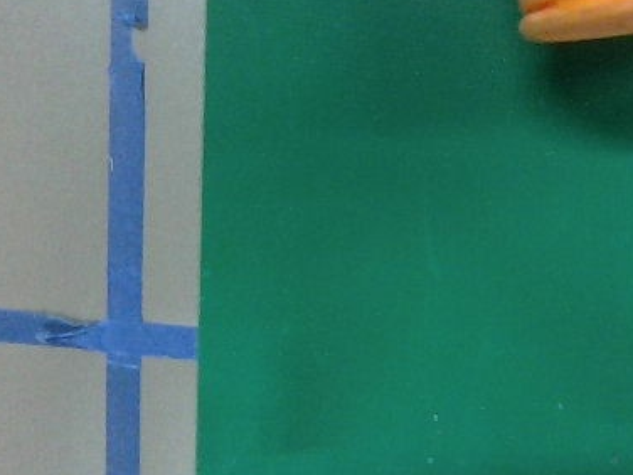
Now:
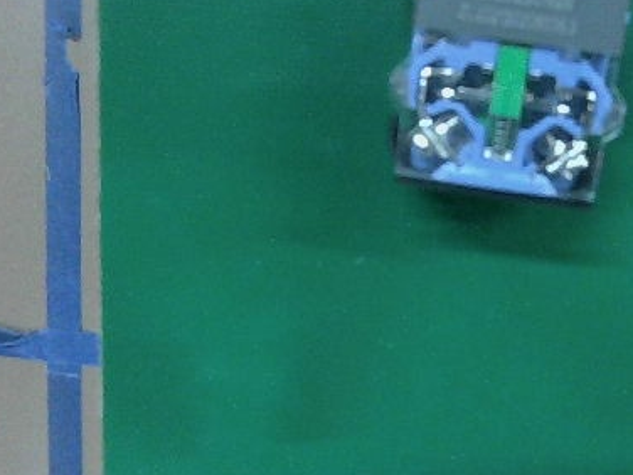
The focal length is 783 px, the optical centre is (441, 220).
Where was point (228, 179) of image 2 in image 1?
[330, 170]
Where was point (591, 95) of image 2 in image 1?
moved
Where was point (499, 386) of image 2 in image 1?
[594, 377]
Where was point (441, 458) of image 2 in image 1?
[535, 449]
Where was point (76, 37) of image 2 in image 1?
[142, 26]
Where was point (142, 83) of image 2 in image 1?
[247, 73]
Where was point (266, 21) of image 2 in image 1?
[373, 12]
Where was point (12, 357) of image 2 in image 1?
[71, 348]
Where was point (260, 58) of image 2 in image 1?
[365, 49]
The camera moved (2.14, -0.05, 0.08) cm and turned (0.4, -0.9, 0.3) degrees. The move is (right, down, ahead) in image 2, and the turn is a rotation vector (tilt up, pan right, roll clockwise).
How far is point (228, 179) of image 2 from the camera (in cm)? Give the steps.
In image 1: (330, 170)
Lens distortion: small
With the camera's turn undone = (330, 170) rotated by (-0.4, 0.9, -0.3) degrees = (342, 176)
Disparity in x = 342 - 228 = 114 px
Pixels from centre = 342 - 441 = -99 px
Depth = (focal length * move right - pixels from centre * move ahead) / disparity = (783 * 2.14 - (-99) * 0.08) / 114 = (1675.62 - (-7.92)) / 114 = 1683.54 / 114 = 14.8 cm
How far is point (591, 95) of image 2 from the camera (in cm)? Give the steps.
In image 1: it moved, so can't triangulate
Depth ~ 12.6 cm
